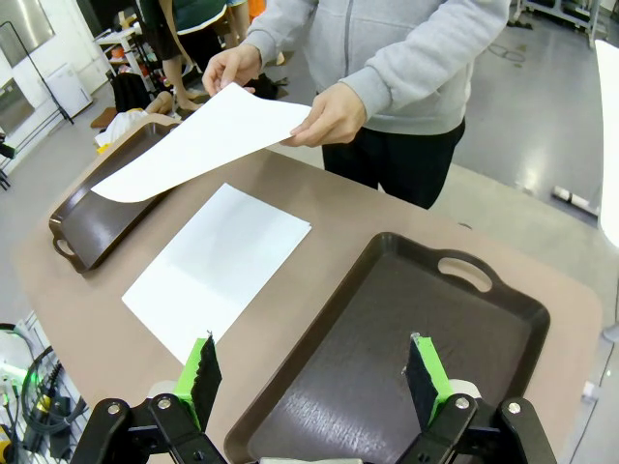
### Let me know the depth of the surface at (401, 133). Measure in centimetres. Return JSON.
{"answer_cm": 69}

### Which of the surface at (69, 181) and the surface at (560, 199) is the camera farther from? Return JSON.
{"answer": "surface at (69, 181)"}

### What distance separates the surface at (587, 87) from the camera? Measure in centimetres. Return JSON.
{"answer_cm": 203}

### Measure how far the surface at (587, 87) and the surface at (560, 199) are from each other. Measure in centimetres. Return JSON.
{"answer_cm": 154}

### How far off is the surface at (50, 244) from whoever took this picture? Measure in centimetres. Return JSON.
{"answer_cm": 69}

